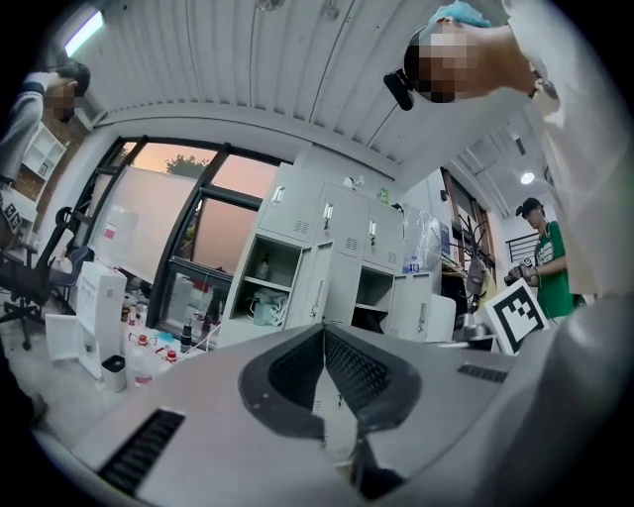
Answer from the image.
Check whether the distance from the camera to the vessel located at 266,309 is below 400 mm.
no
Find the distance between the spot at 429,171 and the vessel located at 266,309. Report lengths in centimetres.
Estimated: 201.0 cm.
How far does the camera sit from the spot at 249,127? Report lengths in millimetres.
The camera is 1280 mm from the spot at 249,127.
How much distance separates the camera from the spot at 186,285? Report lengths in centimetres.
Looks like 122.1 cm.
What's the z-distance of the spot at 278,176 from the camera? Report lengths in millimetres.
Maybe 781 mm.
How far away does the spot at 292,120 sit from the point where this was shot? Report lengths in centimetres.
Around 133.9 cm.
